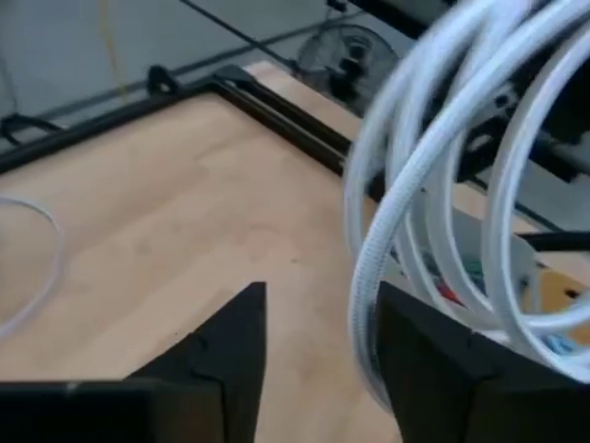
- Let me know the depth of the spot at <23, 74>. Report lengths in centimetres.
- 187.4cm.
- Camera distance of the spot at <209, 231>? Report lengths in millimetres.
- 472mm.
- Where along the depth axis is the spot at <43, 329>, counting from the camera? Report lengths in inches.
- 14.3in.
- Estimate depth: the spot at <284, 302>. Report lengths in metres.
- 0.435m.
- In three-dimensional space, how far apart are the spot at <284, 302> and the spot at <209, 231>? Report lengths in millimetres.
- 123mm.
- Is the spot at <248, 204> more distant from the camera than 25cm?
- Yes.
